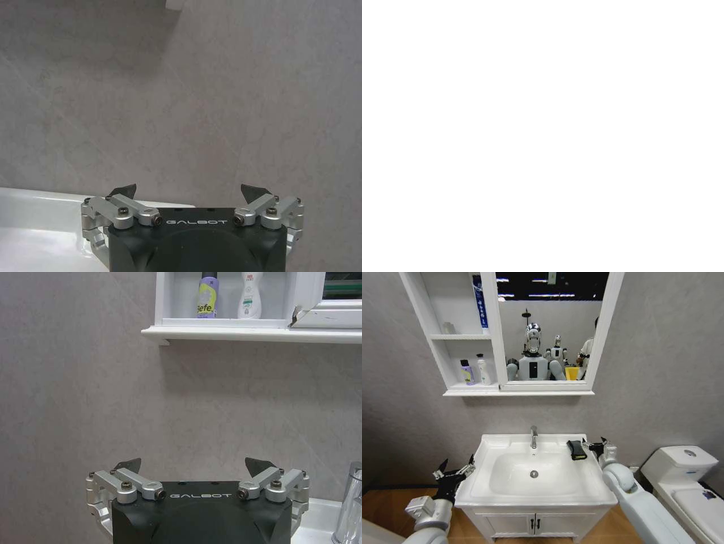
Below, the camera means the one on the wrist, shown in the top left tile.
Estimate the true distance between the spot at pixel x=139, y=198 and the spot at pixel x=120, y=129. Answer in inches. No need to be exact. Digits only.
6
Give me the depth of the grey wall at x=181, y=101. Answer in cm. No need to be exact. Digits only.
41
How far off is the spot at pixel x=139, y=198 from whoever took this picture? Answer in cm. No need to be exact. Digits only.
45
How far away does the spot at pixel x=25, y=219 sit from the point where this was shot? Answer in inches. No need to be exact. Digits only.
16
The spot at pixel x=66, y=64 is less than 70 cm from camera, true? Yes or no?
Yes.
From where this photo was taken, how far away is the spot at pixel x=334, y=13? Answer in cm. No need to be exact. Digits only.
41
